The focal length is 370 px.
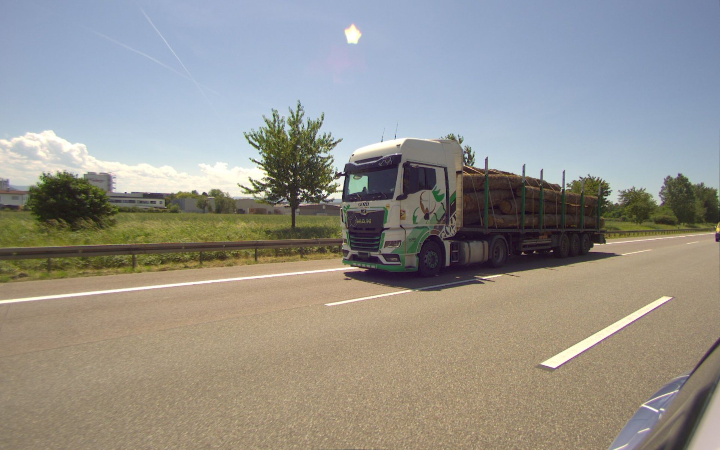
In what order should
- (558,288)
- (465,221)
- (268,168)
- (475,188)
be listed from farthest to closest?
(268,168) > (475,188) > (465,221) > (558,288)

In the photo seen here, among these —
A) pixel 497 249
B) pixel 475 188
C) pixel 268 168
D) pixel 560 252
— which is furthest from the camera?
pixel 268 168

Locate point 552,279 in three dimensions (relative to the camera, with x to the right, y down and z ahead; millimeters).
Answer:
(5118, 1477, 9681)

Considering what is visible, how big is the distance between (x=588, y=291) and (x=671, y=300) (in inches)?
53.8

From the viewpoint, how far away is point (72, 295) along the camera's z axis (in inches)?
302

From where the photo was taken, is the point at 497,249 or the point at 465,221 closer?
the point at 465,221

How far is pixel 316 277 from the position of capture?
9787 millimetres

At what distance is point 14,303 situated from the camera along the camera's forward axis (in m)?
6.60

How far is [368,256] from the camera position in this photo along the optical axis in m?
10.9

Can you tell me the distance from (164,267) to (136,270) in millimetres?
740

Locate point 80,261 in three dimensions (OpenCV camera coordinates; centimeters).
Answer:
(-871, 125, 1181)

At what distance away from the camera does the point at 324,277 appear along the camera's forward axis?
9883 mm

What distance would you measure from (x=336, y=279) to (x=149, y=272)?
5458mm

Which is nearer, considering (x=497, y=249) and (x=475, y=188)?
(x=497, y=249)

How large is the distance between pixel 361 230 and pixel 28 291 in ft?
25.5

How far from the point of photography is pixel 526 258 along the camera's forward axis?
1549 centimetres

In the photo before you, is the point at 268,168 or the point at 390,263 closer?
the point at 390,263

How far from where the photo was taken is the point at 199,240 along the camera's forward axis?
14983 millimetres

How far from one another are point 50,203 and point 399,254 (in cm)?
1333

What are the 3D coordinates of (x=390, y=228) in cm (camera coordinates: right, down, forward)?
(94, 19, 991)

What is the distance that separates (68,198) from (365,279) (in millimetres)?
12468

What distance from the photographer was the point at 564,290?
8.19m

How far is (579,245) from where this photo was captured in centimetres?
1730
